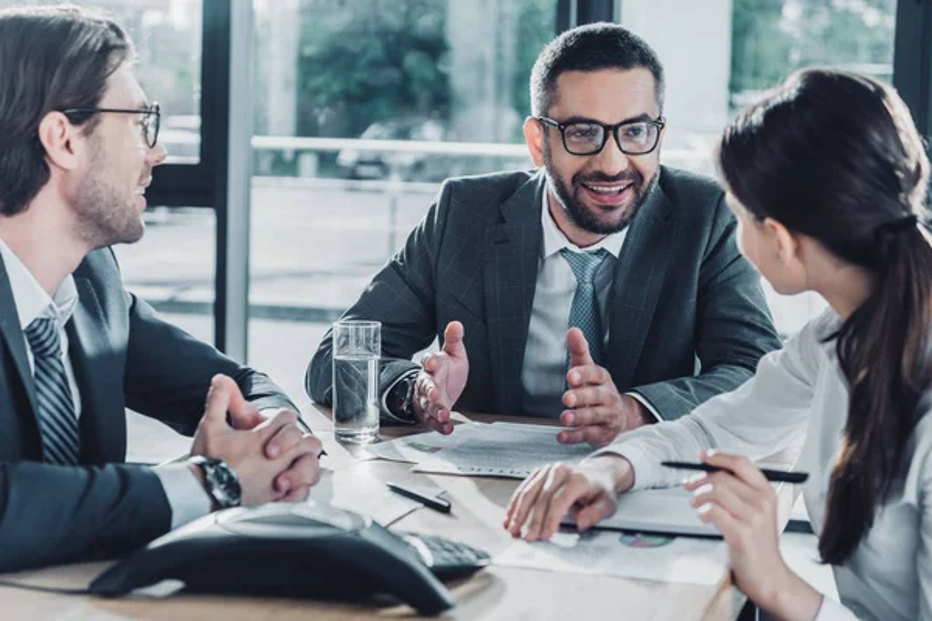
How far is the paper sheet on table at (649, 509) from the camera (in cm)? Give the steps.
Edges: (593, 527), (721, 536)
Physical span ~ 12.1 cm
Span in pixels = sqrt((721 - 593)**2 + (536 - 527)**2) = 128 px
Focal length ~ 1990 px
Depth = focal length * physical span / span in pixels = 1990 * 12.1 / 128 = 188.1 cm
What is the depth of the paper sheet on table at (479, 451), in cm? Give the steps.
Edges: (374, 443), (586, 456)
Physical span ~ 22.6 cm
Span in pixels = sqrt((586 - 374)**2 + (456 - 443)**2) = 212 px
Depth = focal length * physical span / span in pixels = 1990 * 22.6 / 212 = 212.1 cm
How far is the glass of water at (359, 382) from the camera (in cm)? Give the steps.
Edges: (357, 320), (355, 443)
Physical span ~ 13.5 cm
Span in pixels = sqrt((357 - 355)**2 + (443 - 320)**2) = 123 px
Depth = focal length * physical span / span in pixels = 1990 * 13.5 / 123 = 218.4 cm
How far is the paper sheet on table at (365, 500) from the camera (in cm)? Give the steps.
Edges: (321, 473), (420, 508)
Physical span ~ 10.1 cm
Span in pixels = sqrt((420 - 321)**2 + (508 - 473)**2) = 105 px
Depth = focal length * physical span / span in pixels = 1990 * 10.1 / 105 = 191.4 cm
